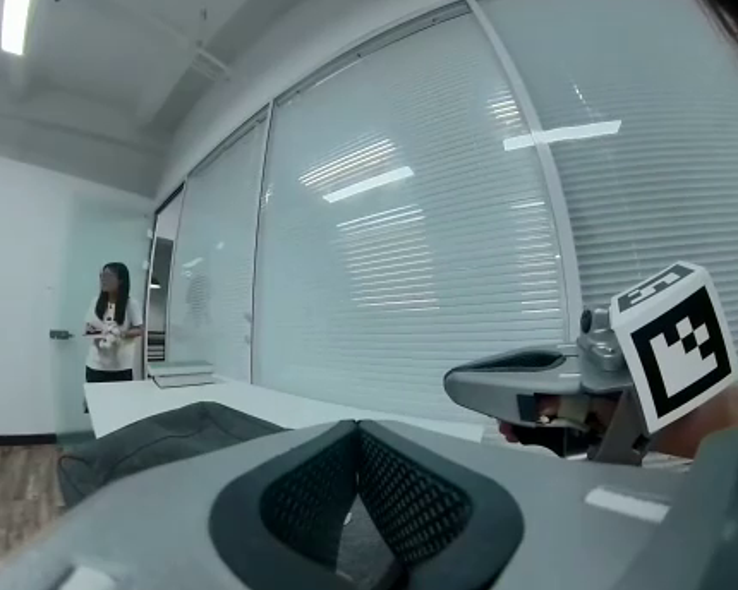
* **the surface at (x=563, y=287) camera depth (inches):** 21
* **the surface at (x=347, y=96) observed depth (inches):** 37
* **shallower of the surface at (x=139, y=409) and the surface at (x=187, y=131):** surface at (x=139, y=409)
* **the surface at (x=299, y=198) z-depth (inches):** 39
